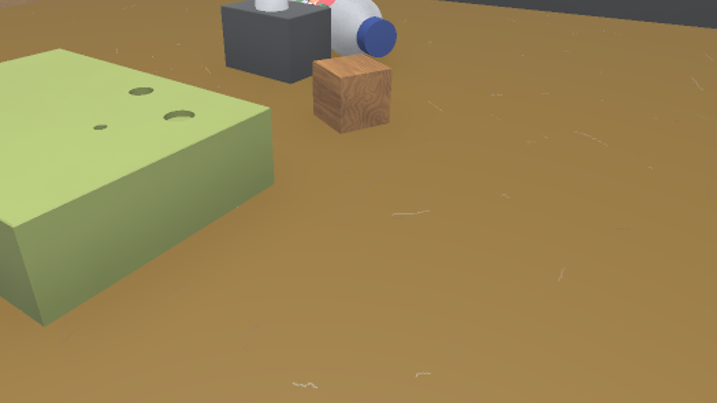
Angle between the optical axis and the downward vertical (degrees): 59
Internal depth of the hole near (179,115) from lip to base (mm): 3
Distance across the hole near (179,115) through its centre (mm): 14
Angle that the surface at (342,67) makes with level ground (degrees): 0
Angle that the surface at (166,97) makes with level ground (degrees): 0
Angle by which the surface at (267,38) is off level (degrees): 90
